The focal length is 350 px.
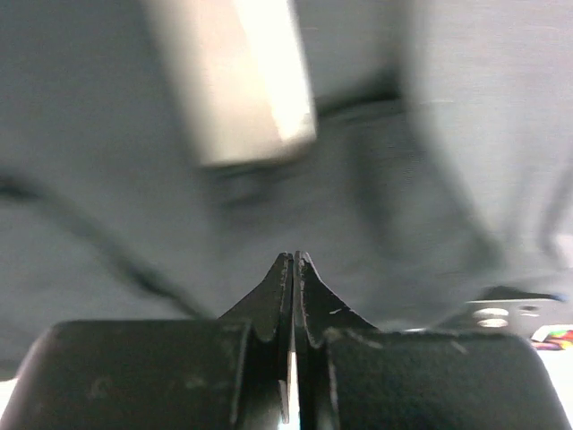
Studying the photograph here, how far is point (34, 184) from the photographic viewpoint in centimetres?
16.0

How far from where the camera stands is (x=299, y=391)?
0.060 m

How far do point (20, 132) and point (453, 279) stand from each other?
0.712 ft

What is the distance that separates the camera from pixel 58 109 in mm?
128

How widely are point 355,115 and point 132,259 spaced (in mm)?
153

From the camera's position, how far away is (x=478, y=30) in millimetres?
97

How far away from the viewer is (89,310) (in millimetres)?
266

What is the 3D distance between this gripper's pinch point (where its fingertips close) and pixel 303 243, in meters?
0.030

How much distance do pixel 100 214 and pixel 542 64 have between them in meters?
0.189

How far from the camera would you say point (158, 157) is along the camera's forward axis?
0.465 feet

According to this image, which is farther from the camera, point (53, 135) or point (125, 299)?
point (125, 299)

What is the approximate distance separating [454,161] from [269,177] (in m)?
0.073

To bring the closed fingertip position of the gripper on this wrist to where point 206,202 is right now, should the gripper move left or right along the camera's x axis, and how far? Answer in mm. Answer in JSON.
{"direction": "left", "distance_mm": 39}

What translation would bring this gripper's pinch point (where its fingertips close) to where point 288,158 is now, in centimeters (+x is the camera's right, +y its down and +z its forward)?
(-0.2, -4.2, -1.0)

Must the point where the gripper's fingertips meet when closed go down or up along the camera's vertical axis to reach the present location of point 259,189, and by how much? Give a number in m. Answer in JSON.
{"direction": "up", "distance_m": 0.030}

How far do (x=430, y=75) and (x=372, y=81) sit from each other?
0.018 m

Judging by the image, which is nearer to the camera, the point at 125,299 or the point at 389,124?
the point at 389,124

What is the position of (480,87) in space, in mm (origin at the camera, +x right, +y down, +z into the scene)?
(60, -41, 110)

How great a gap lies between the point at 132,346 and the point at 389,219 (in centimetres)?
14.1

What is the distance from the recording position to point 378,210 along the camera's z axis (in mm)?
156

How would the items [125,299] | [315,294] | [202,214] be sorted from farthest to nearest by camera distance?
[125,299], [202,214], [315,294]

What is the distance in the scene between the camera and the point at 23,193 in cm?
16.4

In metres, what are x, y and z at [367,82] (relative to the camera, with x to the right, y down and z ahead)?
(0.025, -0.043, 0.112)

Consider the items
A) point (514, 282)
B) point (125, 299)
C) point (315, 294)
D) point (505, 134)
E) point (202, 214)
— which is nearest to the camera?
point (315, 294)

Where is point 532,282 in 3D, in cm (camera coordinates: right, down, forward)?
(13.2, 3.7, 18.9)

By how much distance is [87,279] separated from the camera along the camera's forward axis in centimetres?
22.5

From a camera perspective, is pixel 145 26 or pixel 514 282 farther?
pixel 514 282
